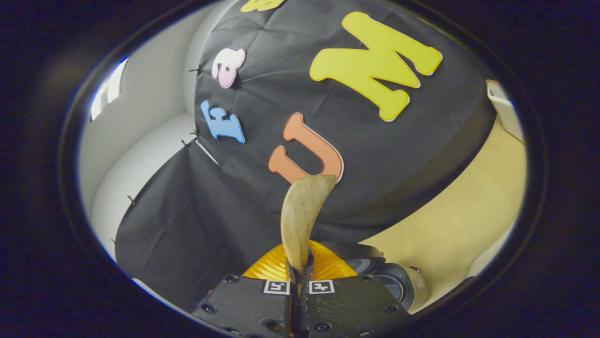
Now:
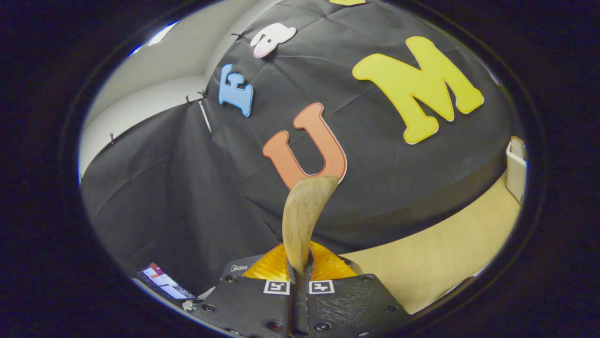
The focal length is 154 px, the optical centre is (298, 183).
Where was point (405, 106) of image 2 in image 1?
[370, 89]
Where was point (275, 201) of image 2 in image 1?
hidden
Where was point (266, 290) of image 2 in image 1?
on the gripper
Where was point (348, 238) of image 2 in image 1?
[370, 220]
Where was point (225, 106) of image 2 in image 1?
[220, 139]
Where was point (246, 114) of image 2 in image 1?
[242, 141]
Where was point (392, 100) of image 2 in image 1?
[355, 88]
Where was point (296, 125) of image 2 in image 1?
[286, 137]
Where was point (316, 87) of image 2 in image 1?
[288, 99]
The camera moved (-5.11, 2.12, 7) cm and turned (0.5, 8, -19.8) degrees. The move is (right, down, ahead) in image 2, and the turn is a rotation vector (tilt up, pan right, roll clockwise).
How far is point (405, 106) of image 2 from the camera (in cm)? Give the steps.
In image 1: (370, 89)
Lens distortion: too large to triangulate
Depth ≈ 31.9 cm
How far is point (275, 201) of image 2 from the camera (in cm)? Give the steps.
In image 1: hidden, so can't triangulate
Depth ≈ 77.5 cm
